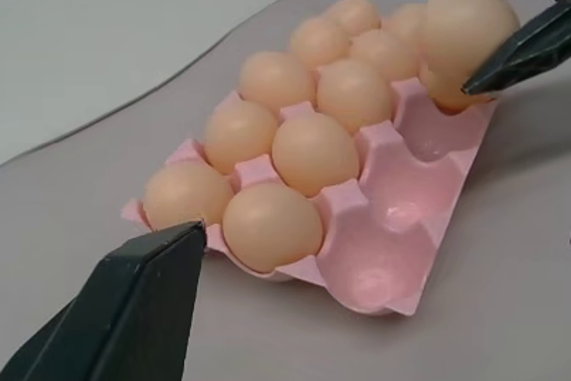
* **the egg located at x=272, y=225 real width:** 1.5 inches
